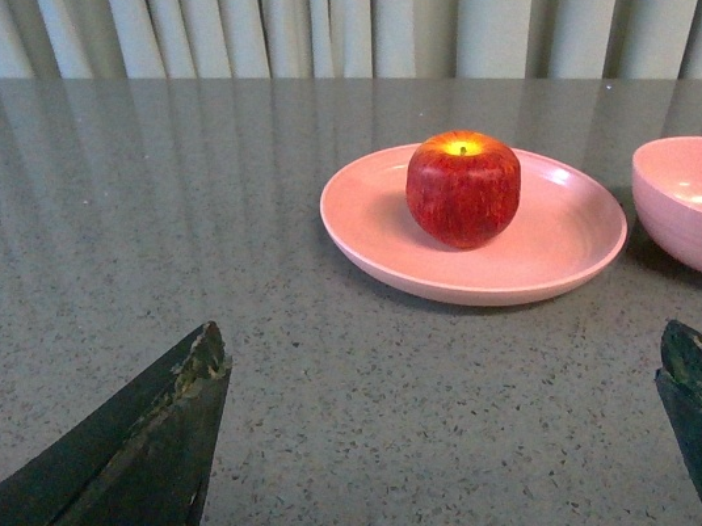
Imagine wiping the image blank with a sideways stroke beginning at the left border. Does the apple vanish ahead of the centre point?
no
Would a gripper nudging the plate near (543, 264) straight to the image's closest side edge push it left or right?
right
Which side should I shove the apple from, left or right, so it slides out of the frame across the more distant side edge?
right
